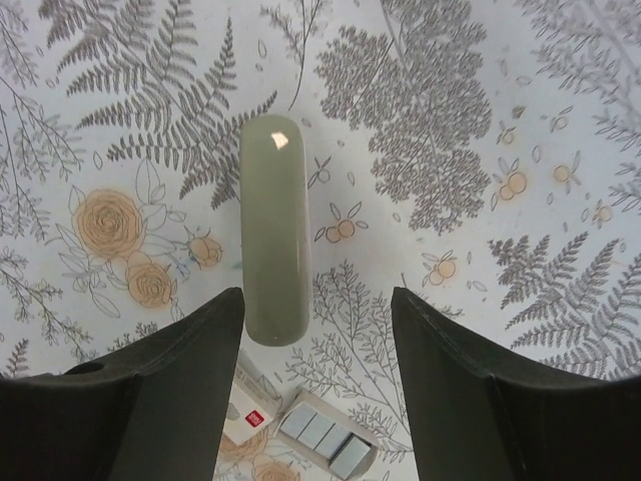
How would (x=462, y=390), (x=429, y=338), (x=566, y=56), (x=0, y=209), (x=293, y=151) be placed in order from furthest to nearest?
(x=0, y=209)
(x=566, y=56)
(x=293, y=151)
(x=429, y=338)
(x=462, y=390)

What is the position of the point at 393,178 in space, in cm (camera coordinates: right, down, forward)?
(3.9, -3.6, 21.3)

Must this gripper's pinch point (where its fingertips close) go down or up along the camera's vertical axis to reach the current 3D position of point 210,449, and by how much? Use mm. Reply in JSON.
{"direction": "down", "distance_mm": 36}

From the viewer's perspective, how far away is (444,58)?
20.2cm

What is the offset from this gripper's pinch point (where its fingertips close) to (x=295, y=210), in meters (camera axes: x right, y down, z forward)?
(-0.010, -0.034, 0.026)

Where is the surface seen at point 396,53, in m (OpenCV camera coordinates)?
(0.039, -0.099, 0.202)

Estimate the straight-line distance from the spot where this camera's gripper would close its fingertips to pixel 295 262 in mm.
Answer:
30

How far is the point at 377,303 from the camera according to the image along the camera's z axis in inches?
8.90

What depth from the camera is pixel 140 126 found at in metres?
0.212

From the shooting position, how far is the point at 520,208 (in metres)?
0.214

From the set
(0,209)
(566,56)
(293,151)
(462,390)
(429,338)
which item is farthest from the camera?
(0,209)

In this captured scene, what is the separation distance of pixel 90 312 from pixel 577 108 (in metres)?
0.295

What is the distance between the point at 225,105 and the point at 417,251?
130 millimetres

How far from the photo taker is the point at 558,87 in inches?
7.97

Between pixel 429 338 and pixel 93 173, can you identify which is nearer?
pixel 429 338

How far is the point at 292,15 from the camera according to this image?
200mm

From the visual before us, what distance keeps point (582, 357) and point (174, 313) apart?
241 mm

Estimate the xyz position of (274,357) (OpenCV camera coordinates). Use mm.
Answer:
(-27, 67, 234)

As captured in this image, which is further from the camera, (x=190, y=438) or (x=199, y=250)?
(x=199, y=250)

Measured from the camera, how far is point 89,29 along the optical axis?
8.04 inches

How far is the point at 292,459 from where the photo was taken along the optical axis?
0.808ft

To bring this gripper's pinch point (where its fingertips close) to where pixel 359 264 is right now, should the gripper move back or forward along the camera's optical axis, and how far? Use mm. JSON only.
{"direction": "forward", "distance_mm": 73}

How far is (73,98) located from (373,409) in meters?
0.245

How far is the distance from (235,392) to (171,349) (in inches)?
5.75

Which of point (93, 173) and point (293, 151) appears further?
point (93, 173)

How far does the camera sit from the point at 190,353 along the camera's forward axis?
89 millimetres

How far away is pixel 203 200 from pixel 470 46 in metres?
0.162
